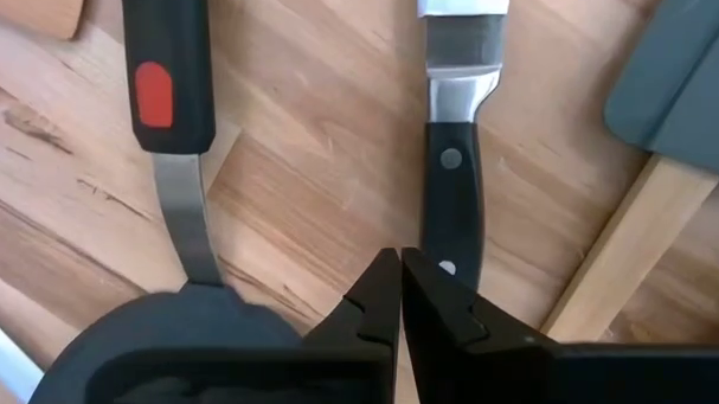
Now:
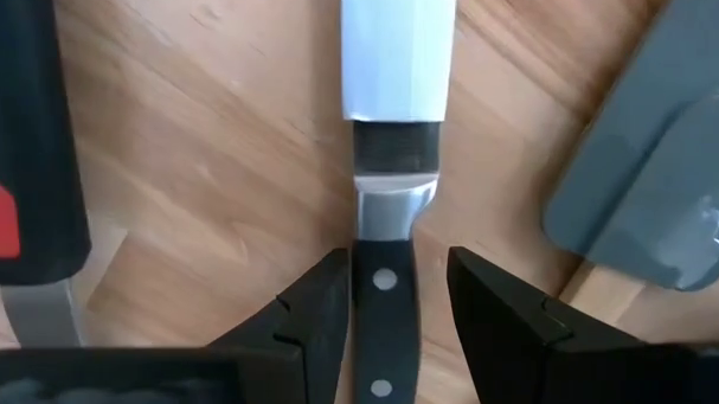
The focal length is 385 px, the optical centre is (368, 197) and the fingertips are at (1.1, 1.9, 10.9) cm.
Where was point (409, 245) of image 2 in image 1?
[473, 128]
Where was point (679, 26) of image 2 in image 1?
out of view
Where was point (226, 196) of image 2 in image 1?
[318, 98]
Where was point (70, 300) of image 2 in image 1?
[199, 179]
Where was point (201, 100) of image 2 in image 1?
[304, 14]
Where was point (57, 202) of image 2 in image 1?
[197, 88]
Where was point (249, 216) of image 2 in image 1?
[336, 116]
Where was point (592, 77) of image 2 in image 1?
out of view
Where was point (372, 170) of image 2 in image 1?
[442, 63]
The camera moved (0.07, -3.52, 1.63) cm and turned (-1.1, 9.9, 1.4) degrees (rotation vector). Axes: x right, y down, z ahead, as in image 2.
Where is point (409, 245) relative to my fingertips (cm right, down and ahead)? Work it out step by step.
In image 1: (473, 128)
Lens distortion: small
Without the rotation = (473, 128) rotated by (1.1, -9.9, -1.4) degrees = (403, 121)
Disparity in y = 121 − 245 = -124 px
Pixels from centre = 121 − 197 = -76 px
Depth = (focal length × move down − pixels from centre × move ahead) ÷ disparity = (385 × (-3.52) − (-76) × 1.63) ÷ (-124) = (-1355.2 − (-123.88)) ÷ (-124) = -1231.32 ÷ (-124) = 9.9 cm
Right of the camera = (x − centre x) × depth ÷ focal length = (409 − 368) × 9.9 ÷ 385 = 1.1 cm
Down from the camera = (y − centre y) × depth ÷ focal length = (245 − 197) × 9.9 ÷ 385 = 1.2 cm
From the fingertips = (right, down, depth) − fingertips = (1.1, 1.2, 9.9) − (1.1, 1.9, 10.9) = (0.0, -0.7, -1.0) cm
Would closing now pinch that exact spot? yes
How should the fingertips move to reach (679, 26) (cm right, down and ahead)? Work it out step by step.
In image 1: out of view, so can't triangulate
Estimated depth ≈ 9.3 cm
Right of the camera = (x − centre x) × depth ÷ focal length = (679 − 368) × 9.3 ÷ 385 = 7.5 cm
Down from the camera = (y − centre y) × depth ÷ focal length = (26 − 197) × 9.3 ÷ 385 = -4.1 cm
From the fingertips = (right, down, depth) − fingertips = (7.5, -4.1, 9.3) − (1.1, 1.9, 10.9) = (6.4, -6.0, -1.6) cm
Would closing now pinch that exact spot? no
